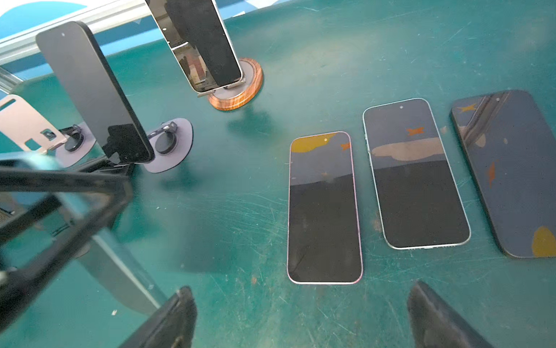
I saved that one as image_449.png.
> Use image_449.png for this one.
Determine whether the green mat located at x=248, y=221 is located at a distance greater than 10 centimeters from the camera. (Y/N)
Y
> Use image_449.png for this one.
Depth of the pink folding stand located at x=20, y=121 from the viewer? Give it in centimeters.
37.5 centimeters
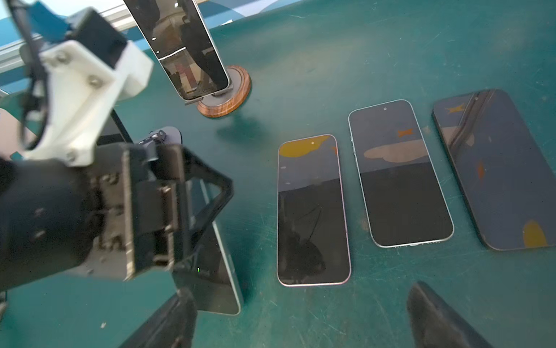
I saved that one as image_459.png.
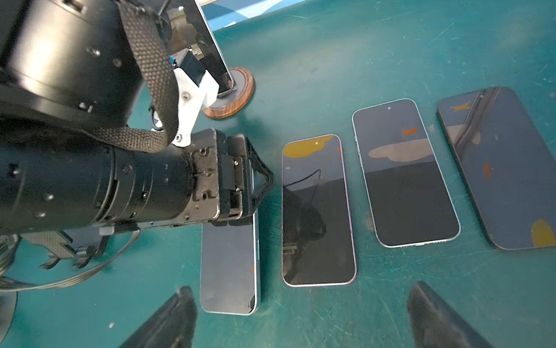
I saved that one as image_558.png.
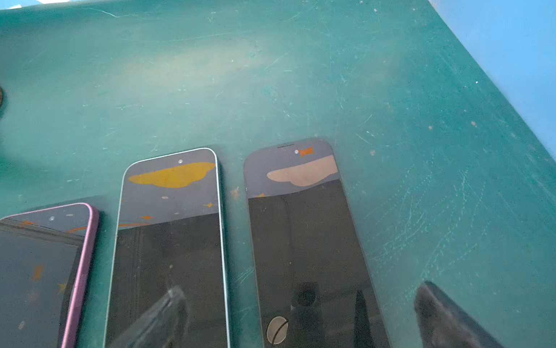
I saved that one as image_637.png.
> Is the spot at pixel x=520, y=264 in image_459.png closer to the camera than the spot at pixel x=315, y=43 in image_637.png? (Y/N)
Y
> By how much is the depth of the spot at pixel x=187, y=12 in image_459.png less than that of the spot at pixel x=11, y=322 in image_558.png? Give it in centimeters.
7.8 centimeters
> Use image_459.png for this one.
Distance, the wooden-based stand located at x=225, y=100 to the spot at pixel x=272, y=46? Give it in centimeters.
12.1 centimeters
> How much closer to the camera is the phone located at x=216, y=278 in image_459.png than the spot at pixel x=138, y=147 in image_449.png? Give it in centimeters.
7.9 centimeters
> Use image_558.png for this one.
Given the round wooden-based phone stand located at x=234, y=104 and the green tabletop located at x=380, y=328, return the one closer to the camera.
the green tabletop
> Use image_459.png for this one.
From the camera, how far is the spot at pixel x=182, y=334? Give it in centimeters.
9.3 centimeters
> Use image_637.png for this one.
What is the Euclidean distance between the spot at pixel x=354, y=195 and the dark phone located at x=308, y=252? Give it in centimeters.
5.3 centimeters
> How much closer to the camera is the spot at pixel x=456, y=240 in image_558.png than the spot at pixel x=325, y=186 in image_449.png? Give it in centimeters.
5.6 centimeters
